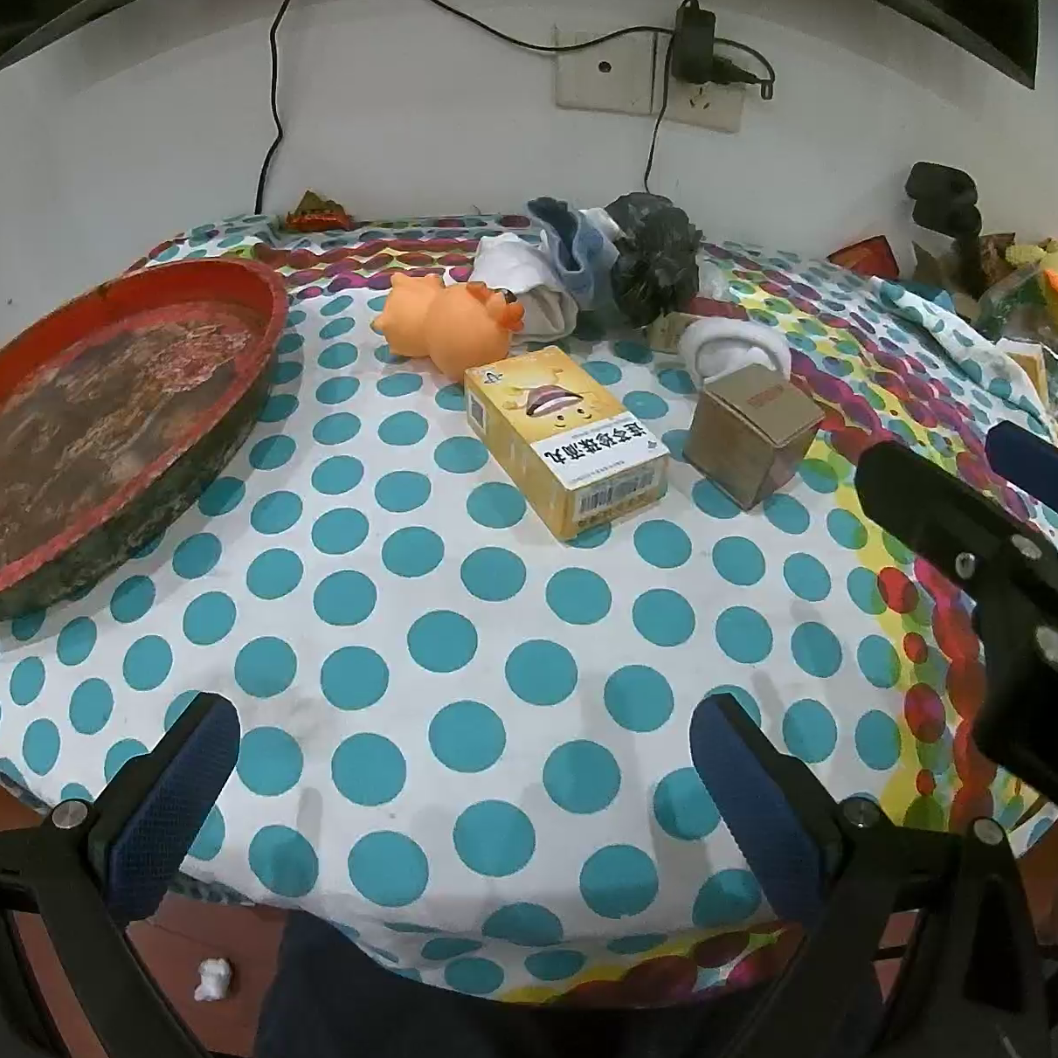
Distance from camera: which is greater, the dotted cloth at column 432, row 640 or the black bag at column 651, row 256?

black bag

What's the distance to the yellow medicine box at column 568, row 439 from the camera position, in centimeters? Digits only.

20.5

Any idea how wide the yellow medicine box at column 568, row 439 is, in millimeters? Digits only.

57

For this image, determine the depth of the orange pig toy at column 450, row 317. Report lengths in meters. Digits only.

0.245

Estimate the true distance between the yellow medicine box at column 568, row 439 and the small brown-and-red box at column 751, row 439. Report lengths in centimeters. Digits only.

7.8

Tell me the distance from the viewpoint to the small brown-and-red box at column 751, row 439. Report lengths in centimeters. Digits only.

19.6

